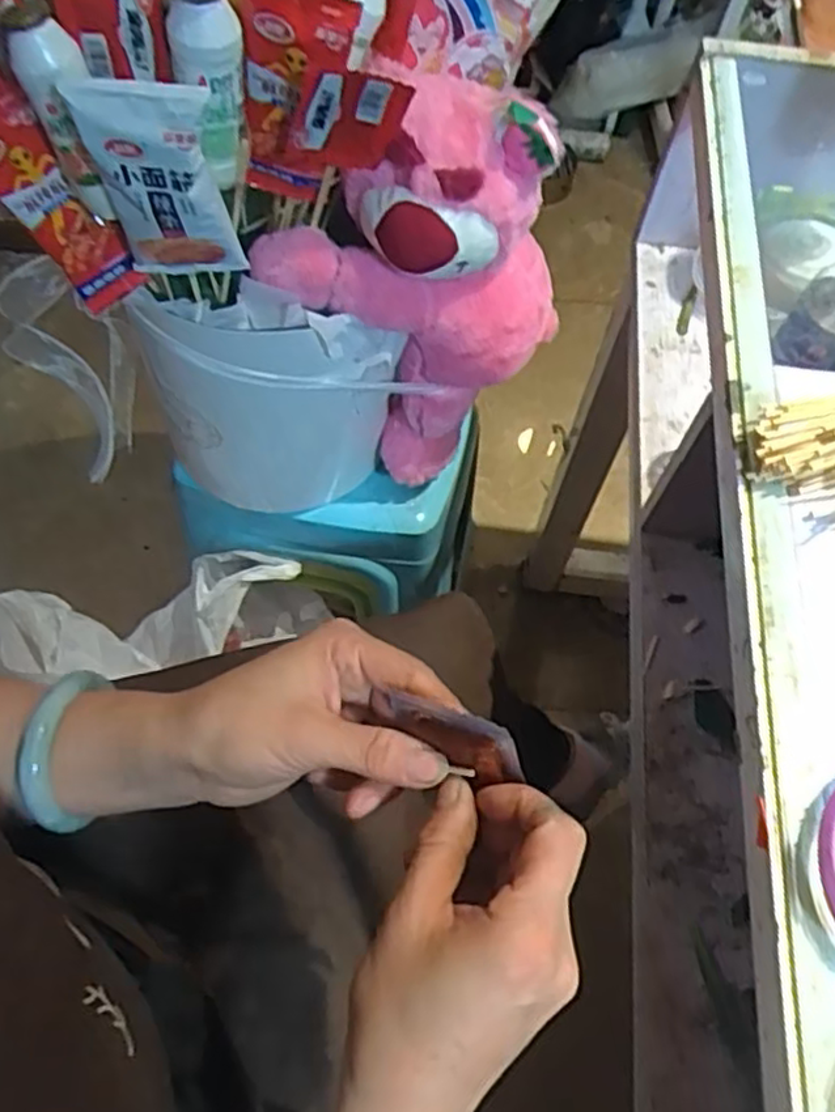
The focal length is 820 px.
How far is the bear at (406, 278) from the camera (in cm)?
62.4
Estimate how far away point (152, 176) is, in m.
0.464
